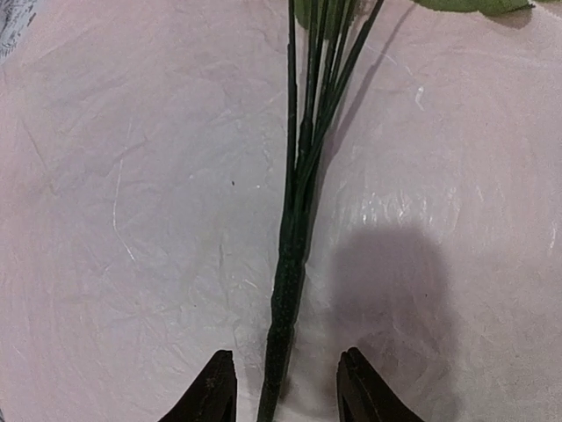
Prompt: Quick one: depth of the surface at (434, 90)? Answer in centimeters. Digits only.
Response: 10.4

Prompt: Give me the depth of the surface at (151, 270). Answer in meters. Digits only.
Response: 0.124

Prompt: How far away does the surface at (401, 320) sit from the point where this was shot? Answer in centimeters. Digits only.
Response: 10.1

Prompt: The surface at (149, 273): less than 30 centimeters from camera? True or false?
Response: True

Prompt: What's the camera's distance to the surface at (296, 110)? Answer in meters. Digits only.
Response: 0.113

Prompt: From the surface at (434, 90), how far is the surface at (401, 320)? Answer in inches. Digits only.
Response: 3.6

